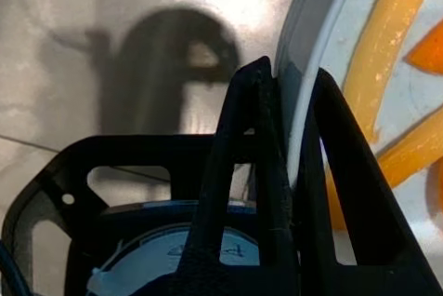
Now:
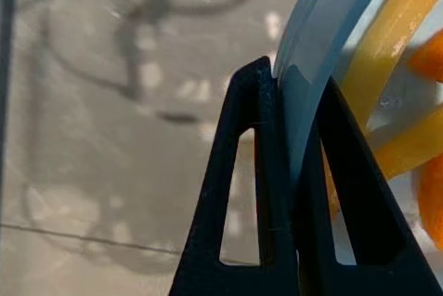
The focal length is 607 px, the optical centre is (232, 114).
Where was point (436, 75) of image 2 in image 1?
moved
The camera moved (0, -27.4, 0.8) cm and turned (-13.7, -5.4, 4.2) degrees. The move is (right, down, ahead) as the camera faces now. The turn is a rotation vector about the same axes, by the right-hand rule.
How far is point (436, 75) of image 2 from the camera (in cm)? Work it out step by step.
In image 1: it moved, so can't triangulate
Estimated depth ≈ 14.1 cm
